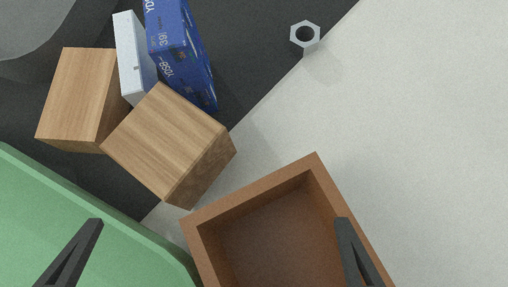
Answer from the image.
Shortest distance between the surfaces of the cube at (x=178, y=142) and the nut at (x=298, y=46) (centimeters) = 7.9
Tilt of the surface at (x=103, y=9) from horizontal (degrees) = 90
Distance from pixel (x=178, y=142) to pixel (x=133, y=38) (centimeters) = 8.1
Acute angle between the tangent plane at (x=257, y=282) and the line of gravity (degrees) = 90
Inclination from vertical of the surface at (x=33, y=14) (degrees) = 90
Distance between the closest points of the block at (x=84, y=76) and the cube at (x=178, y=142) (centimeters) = 1.6
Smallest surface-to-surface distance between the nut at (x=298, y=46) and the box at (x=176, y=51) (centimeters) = 5.6
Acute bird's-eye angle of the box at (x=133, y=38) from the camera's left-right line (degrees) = 76
